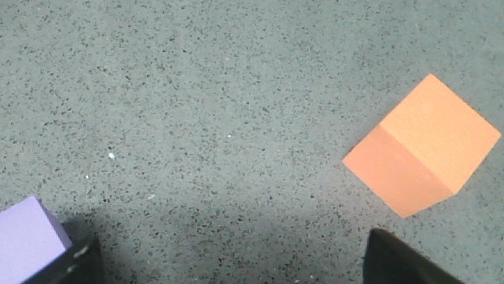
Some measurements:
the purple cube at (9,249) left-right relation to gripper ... left
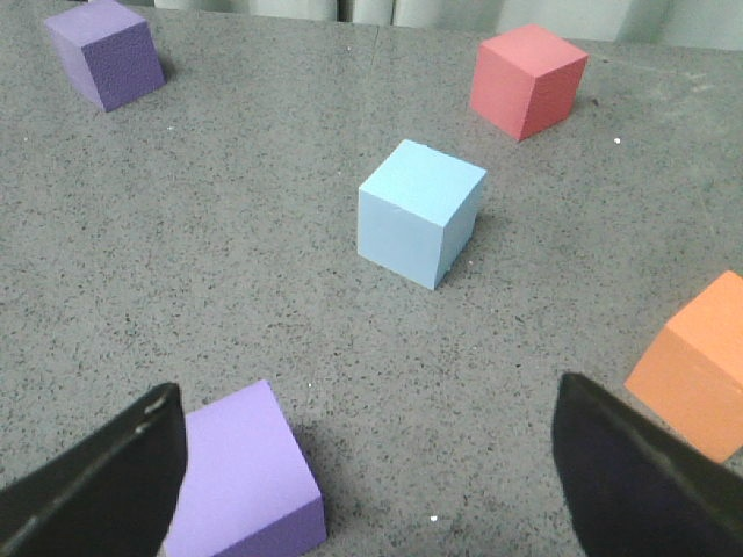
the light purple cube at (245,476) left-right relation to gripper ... left
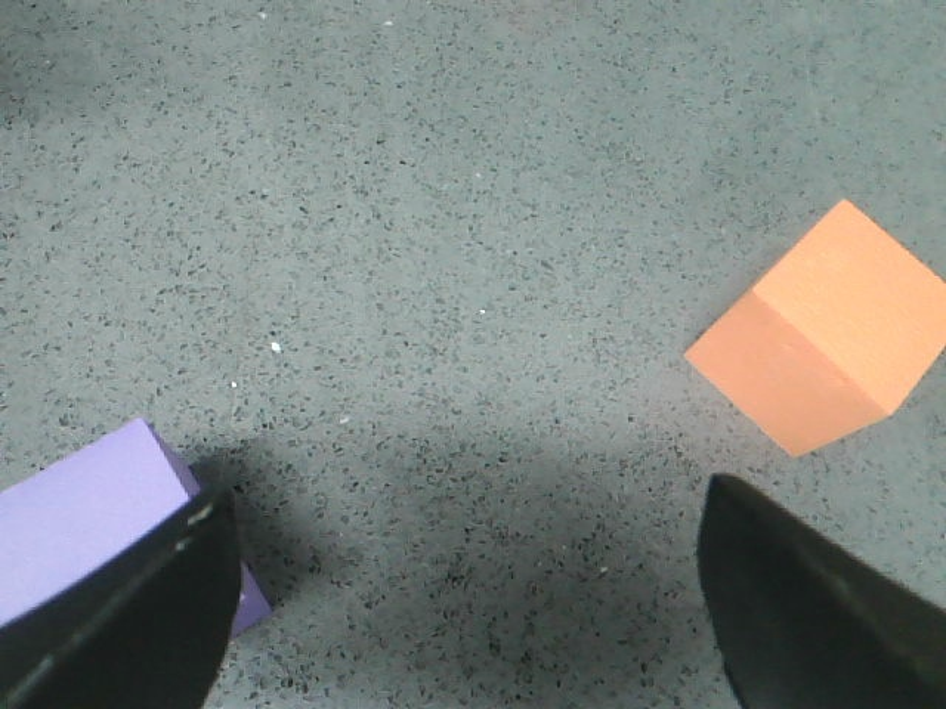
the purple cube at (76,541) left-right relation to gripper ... left
